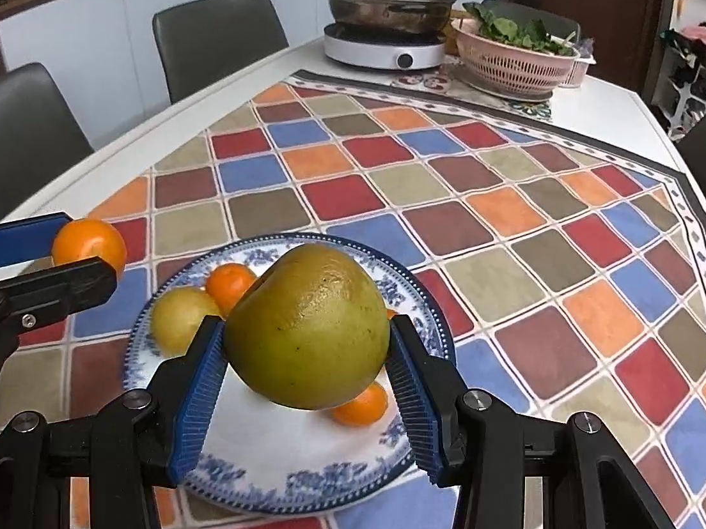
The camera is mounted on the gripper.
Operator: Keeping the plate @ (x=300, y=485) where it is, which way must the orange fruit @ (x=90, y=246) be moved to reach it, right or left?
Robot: right
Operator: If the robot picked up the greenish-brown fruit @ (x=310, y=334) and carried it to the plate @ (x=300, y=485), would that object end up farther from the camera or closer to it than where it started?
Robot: farther
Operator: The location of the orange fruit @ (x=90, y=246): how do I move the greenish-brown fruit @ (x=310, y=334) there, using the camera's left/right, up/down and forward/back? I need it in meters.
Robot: 0.084 meters to the left, 0.019 meters up, 0.038 meters forward
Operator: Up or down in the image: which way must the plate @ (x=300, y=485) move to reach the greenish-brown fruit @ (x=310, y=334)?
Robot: up
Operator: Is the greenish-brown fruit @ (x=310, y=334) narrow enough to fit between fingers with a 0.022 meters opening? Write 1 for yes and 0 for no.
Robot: 0
